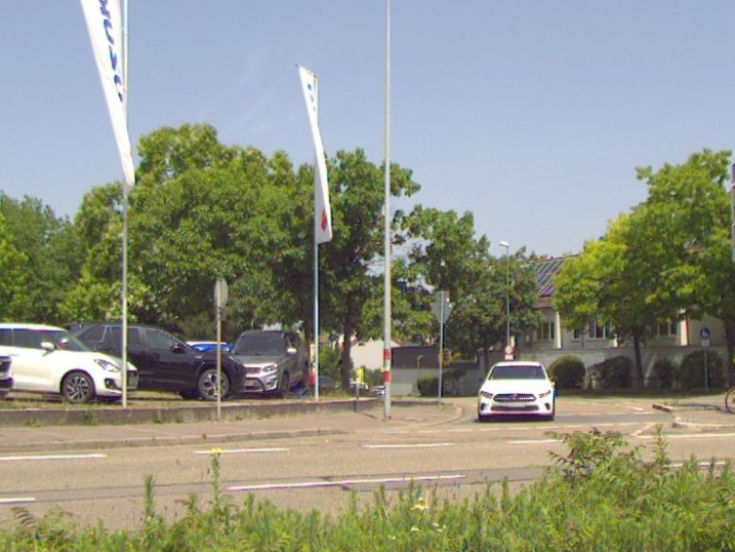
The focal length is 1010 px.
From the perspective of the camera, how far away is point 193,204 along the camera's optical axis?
1635 inches

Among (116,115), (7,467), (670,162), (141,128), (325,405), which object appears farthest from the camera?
(141,128)

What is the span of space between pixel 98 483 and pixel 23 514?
1.59 metres

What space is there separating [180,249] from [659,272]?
2378 cm

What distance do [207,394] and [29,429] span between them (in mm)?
7583

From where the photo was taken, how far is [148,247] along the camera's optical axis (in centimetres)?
4228

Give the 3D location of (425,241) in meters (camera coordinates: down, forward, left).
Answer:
(-1.04, 32.87, -1.88)

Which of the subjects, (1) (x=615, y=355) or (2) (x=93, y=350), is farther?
(1) (x=615, y=355)

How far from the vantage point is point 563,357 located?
216ft

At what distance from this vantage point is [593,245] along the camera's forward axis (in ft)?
180

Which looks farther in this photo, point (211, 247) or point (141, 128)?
point (141, 128)

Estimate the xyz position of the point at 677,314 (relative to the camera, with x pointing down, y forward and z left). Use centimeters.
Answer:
(224, 6091, -1853)

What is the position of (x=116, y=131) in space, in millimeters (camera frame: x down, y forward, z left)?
(-2421, 17845, 4423)

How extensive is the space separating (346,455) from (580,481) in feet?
20.5

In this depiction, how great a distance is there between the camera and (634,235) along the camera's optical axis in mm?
52590

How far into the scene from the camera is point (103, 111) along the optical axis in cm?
1781

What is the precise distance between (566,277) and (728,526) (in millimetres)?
52437

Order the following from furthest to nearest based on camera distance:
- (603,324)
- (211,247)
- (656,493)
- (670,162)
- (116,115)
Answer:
1. (603,324)
2. (670,162)
3. (211,247)
4. (116,115)
5. (656,493)

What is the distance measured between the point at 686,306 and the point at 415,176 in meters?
25.3

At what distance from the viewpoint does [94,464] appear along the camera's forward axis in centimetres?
1167

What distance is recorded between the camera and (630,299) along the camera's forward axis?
5374 centimetres

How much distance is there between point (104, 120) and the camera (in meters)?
17.7
